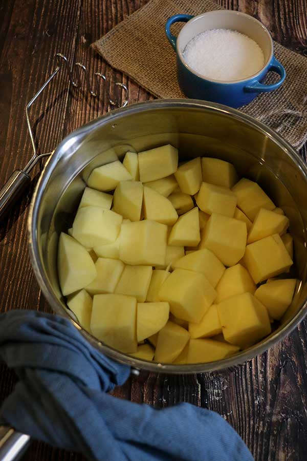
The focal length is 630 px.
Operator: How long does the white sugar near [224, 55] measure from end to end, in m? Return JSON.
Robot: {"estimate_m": 0.076}
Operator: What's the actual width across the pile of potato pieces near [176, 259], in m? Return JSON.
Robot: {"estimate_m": 0.173}
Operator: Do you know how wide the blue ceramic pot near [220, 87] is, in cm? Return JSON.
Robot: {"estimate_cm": 9.0}
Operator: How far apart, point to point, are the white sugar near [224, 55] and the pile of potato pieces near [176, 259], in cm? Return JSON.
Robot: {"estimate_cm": 20.3}
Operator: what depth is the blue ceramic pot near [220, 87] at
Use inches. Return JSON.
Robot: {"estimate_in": 22.2}
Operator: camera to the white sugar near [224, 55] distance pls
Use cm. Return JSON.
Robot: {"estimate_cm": 59.6}
